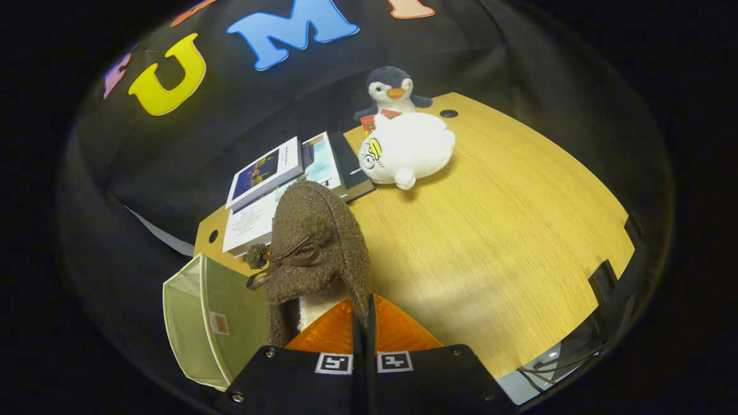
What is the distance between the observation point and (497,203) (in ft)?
1.057

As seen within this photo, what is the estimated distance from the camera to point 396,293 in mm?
296

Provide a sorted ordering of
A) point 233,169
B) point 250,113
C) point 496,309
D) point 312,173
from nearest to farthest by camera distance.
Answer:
point 496,309, point 312,173, point 250,113, point 233,169

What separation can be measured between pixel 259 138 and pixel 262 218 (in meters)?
0.401

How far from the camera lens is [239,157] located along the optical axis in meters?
0.640

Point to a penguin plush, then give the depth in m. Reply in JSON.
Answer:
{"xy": [392, 92], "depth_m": 0.377}

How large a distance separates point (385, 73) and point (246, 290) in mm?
555

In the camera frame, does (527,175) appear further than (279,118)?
No

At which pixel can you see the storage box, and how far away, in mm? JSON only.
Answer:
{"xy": [208, 317], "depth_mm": 180}

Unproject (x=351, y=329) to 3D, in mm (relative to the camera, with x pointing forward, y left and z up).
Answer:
(95, 9, -74)

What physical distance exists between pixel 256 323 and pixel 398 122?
48.7cm

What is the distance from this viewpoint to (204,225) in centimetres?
66.8

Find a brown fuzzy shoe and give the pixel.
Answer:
(317, 246)

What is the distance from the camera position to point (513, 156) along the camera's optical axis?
1.198 ft

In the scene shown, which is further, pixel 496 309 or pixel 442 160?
pixel 442 160

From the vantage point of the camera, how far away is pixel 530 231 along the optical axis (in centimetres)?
27.0

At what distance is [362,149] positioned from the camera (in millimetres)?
417

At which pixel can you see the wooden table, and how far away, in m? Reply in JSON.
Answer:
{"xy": [500, 246], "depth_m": 0.279}

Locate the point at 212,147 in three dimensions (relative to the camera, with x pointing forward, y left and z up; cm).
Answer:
(56.6, 55.2, 25.1)

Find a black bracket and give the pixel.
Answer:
(602, 278)

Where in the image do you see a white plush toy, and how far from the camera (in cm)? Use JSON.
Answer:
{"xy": [407, 147], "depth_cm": 35.5}

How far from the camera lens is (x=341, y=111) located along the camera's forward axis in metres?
0.643

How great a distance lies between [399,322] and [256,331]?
0.293m
